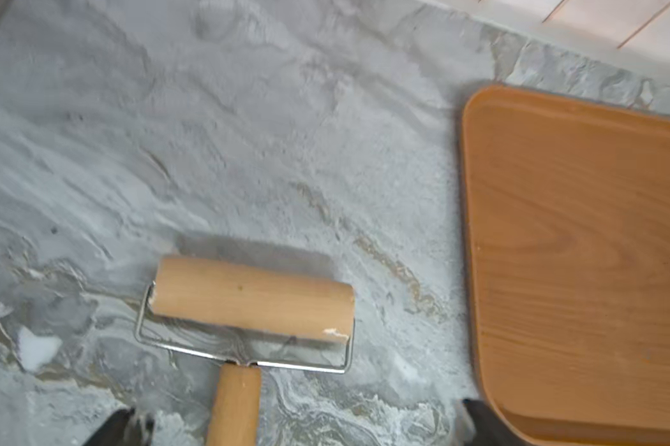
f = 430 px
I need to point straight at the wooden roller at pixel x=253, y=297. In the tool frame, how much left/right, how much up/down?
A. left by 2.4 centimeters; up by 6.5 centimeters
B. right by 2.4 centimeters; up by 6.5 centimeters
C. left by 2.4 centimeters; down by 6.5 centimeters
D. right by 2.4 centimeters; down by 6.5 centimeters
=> C
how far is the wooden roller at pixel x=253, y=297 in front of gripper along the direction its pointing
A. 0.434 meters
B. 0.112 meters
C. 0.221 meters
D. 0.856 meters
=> B
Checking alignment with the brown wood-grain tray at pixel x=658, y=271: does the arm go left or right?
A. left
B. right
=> B
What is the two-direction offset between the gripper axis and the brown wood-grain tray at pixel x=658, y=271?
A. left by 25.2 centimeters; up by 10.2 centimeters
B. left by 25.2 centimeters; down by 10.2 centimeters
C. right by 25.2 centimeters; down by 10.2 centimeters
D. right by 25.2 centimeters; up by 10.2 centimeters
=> C
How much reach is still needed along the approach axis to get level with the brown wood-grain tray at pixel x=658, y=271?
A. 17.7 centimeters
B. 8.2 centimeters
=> A
